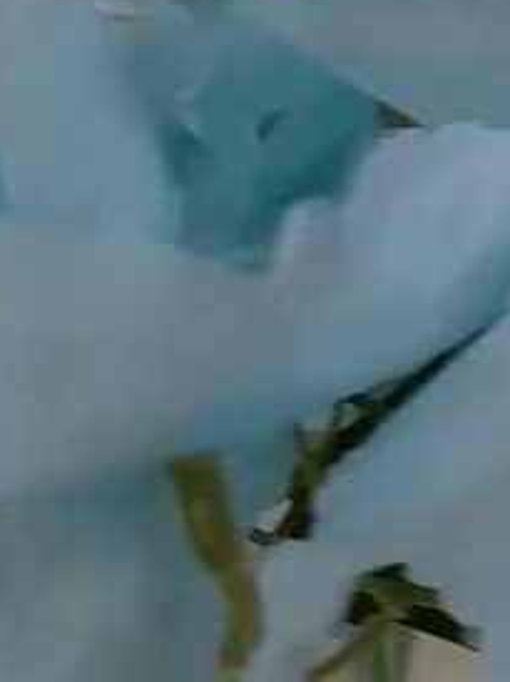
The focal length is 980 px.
Does point (357,678) lie farther from the camera than point (501,317)? True or false?
true
i need the depth for point (376,277)
60 millimeters
please estimate depth for point (80,23)
73 millimeters
Say how far point (309,387) is from point (501,317).
13 millimeters
What is the depth value of point (309,387)?
62 millimeters
How far does point (436,513) lie from the point of view of this shot?
64 millimeters
Estimate the real-world distance between point (80,23) and point (376,277).
32 millimeters
Can you tell how far point (386,511) is from the camera?
63 millimeters
